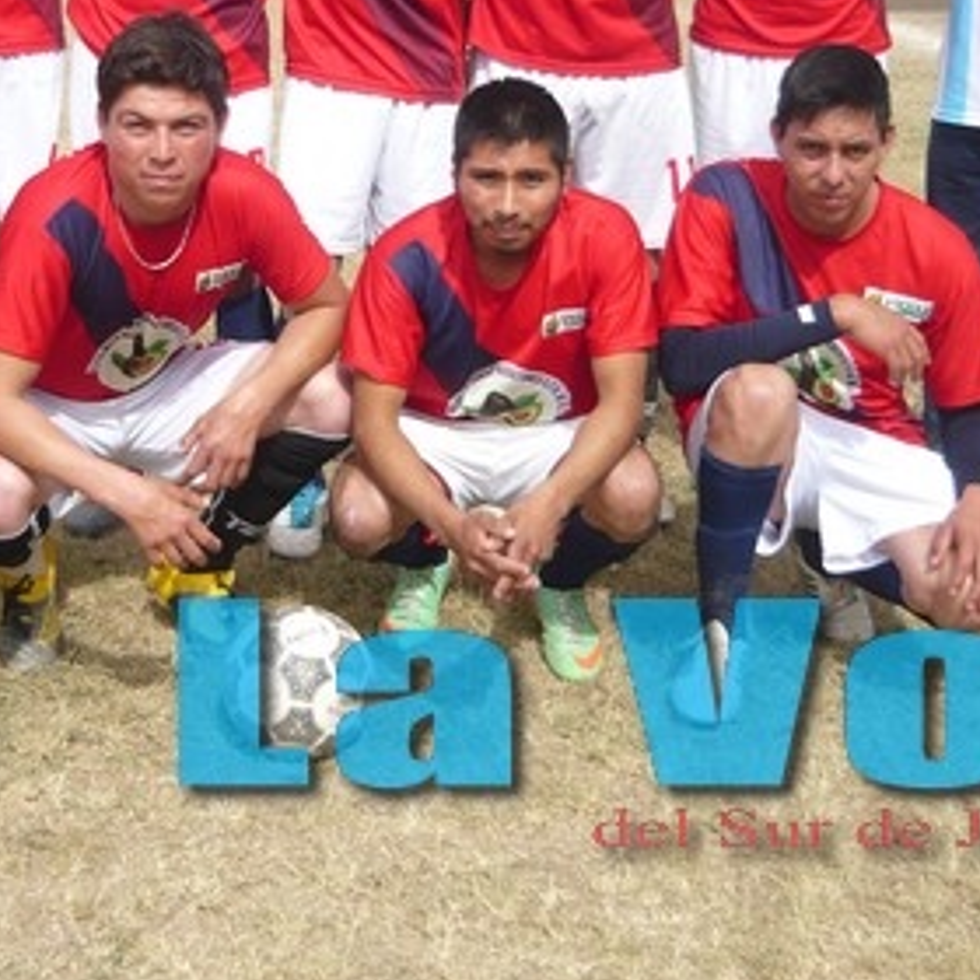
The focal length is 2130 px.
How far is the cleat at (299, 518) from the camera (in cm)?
407.9
